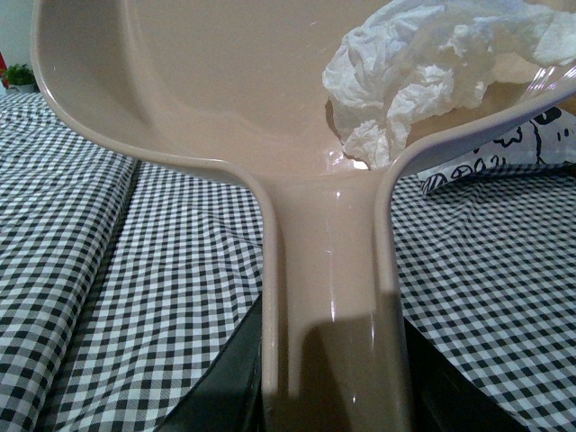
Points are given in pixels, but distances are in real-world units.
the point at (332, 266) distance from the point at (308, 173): 66 millimeters
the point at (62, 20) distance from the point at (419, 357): 195 millimeters
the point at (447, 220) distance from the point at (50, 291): 661 millimeters
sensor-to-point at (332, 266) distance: 87 millimeters
